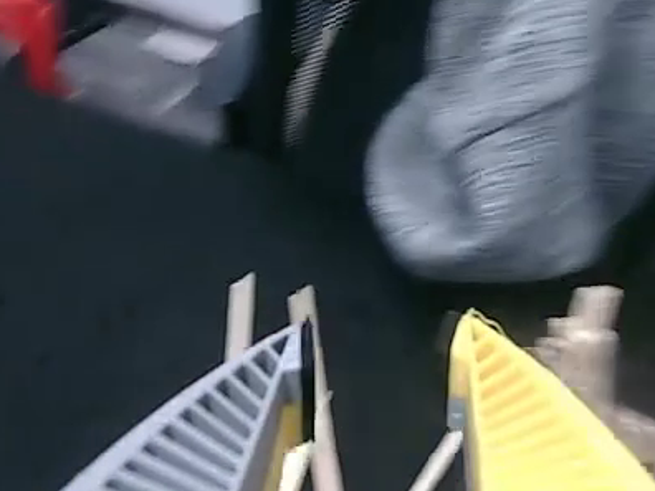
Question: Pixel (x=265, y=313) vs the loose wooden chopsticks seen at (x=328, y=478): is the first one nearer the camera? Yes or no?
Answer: no

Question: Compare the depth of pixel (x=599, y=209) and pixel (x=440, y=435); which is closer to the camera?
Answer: pixel (x=440, y=435)

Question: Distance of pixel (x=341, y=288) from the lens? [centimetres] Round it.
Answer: 46

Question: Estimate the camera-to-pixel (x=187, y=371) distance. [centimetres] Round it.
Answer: 39

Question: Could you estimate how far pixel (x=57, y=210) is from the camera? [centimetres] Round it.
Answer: 47

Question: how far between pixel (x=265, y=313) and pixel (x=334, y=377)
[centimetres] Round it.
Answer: 6

